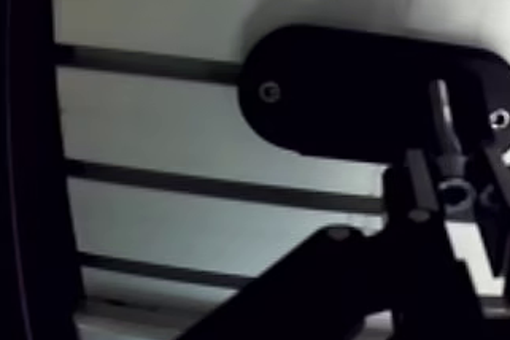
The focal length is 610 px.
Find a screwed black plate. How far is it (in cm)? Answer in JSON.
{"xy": [331, 83], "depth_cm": 20.9}
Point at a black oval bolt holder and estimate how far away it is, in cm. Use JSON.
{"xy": [409, 104], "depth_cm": 21.1}
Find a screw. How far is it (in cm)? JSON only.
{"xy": [269, 89], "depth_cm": 20.8}
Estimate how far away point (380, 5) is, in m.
0.205
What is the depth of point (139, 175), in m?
0.239
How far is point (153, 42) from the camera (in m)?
0.208
